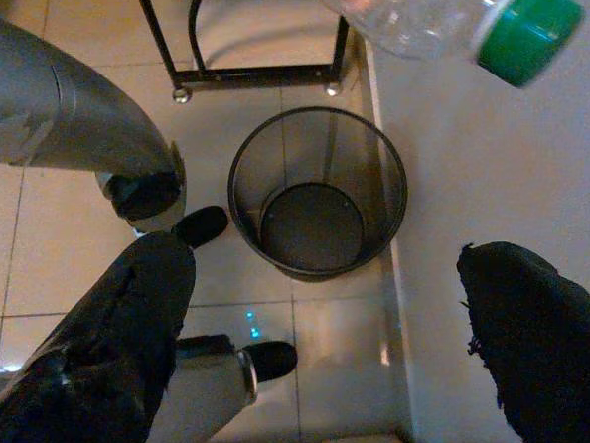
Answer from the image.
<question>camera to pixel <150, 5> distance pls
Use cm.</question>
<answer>Maybe 67.0 centimeters.</answer>
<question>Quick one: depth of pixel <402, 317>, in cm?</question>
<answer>Roughly 69.3 centimeters from the viewpoint.</answer>
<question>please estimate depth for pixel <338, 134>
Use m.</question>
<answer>About 0.693 meters.</answer>
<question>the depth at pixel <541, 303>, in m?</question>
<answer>Maybe 0.072 meters.</answer>
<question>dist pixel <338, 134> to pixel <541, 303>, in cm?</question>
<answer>About 64.3 centimeters apart.</answer>
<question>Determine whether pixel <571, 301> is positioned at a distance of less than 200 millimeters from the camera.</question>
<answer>Yes</answer>
